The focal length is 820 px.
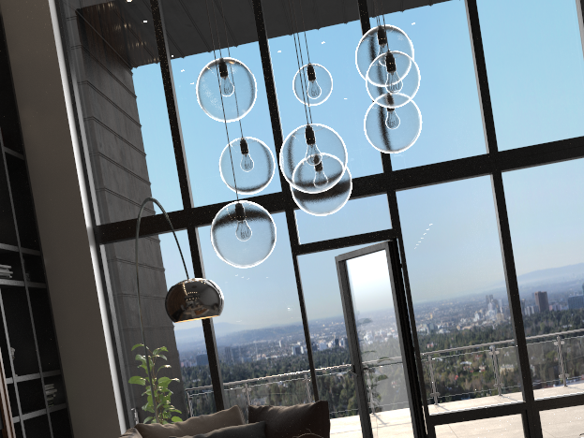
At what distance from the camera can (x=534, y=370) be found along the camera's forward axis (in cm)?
679

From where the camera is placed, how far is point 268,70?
7.18 meters

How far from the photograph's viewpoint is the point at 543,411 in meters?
6.72

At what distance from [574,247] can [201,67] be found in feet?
11.4

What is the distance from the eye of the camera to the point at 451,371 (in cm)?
685

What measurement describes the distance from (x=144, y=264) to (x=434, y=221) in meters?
2.51

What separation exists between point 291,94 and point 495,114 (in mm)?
1698

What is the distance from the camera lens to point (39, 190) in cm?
709

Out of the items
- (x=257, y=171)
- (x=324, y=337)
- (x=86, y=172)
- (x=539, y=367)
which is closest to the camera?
(x=257, y=171)

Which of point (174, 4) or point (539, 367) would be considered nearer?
point (539, 367)

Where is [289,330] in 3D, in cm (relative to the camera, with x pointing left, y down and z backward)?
(2, 95, -701)

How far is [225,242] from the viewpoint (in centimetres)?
290

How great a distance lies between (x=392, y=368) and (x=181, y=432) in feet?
7.91

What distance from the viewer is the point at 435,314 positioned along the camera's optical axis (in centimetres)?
692

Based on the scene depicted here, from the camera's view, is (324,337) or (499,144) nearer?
(499,144)

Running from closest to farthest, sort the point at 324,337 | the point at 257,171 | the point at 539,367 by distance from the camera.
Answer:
the point at 257,171
the point at 539,367
the point at 324,337

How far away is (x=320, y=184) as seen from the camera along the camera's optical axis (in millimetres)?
2935

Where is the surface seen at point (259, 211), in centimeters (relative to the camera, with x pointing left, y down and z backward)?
(12, -2, -294)

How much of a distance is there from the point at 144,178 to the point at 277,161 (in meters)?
1.19

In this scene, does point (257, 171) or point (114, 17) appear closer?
point (257, 171)

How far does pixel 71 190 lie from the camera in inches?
278

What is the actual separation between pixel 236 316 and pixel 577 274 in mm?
2853

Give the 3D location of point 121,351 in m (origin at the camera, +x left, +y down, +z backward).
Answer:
(1.51, 1.16, -7.13)
